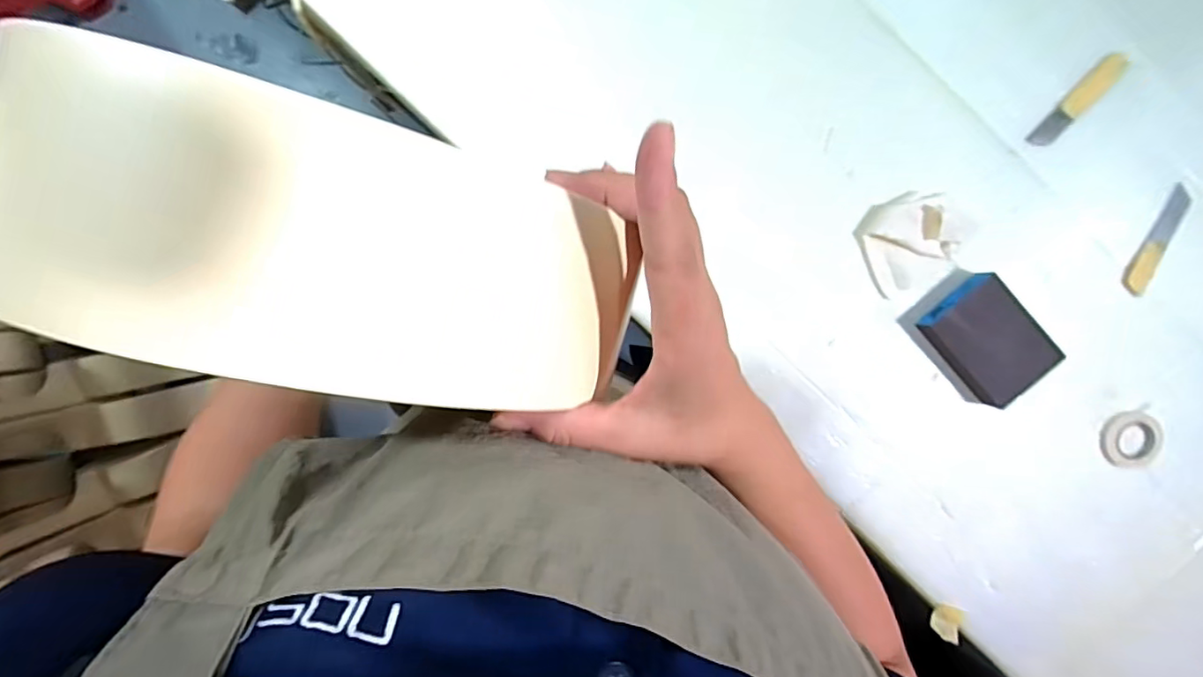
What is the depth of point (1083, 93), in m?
0.46
